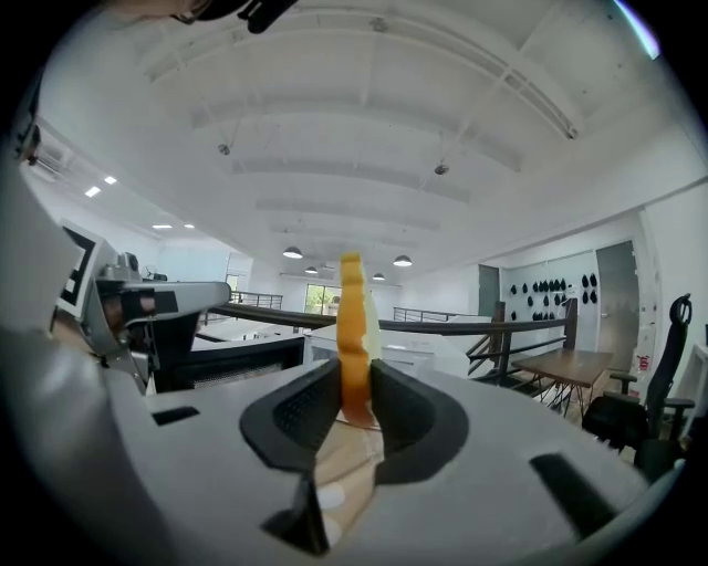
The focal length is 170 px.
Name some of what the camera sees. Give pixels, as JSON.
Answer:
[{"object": "food", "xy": [352, 322]}]

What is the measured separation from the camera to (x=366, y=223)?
489.5 cm

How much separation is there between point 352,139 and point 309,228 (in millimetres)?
3451

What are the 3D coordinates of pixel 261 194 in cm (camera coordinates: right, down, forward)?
(-247.6, -223.2, 382.1)

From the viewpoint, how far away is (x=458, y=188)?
3.056 metres

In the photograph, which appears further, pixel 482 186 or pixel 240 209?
pixel 240 209

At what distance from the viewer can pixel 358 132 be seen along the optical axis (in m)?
2.159

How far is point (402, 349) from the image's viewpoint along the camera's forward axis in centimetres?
38.1

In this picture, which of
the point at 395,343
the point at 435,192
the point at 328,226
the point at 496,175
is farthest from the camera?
the point at 328,226

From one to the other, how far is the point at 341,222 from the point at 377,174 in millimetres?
2084

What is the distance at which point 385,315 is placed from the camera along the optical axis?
26.316ft

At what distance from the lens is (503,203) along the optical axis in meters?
2.417

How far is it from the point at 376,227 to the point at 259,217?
12.690 feet

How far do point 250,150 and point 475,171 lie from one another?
4.350 m

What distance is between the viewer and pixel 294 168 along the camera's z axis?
9.966 feet

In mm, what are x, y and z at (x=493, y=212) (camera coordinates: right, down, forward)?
(2821, -1328, 2689)

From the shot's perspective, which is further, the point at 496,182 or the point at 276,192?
the point at 276,192

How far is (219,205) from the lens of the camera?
396.1cm
